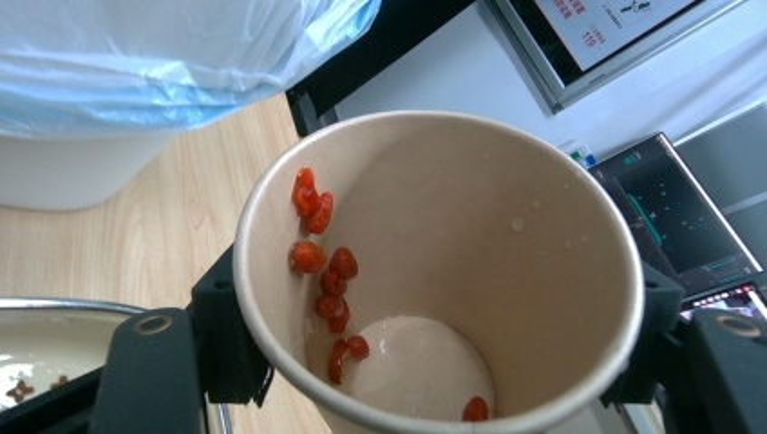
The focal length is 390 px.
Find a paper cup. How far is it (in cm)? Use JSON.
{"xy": [438, 272], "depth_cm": 13.2}
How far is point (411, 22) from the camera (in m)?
1.46
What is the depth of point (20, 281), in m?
0.24
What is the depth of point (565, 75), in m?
1.35
